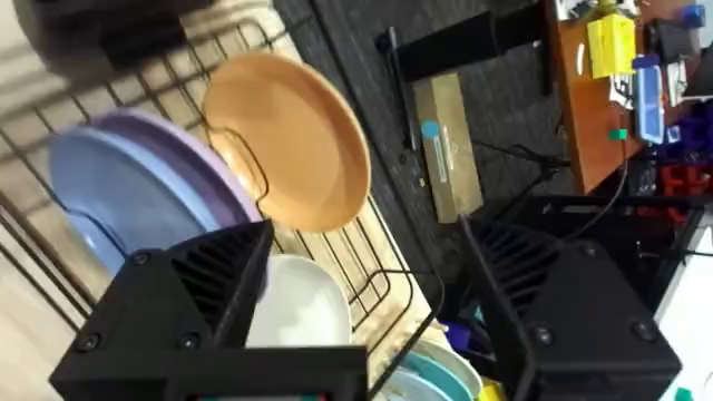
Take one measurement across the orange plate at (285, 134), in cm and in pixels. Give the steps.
Real size ~ 16.7 cm
Opposite edges: (233, 60), (350, 218)
Size in the image = sqrt((350 - 233)**2 + (218 - 60)**2) = 197 px
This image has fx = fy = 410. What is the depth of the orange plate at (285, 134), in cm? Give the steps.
Distance = focal length * real size / size in the image = 410 * 16.7 / 197 = 34.8 cm
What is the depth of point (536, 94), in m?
2.62
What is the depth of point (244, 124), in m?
0.38
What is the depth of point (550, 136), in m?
2.73
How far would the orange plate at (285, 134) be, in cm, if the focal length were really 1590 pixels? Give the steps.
Distance = focal length * real size / size in the image = 1590 * 16.7 / 197 = 134.8 cm
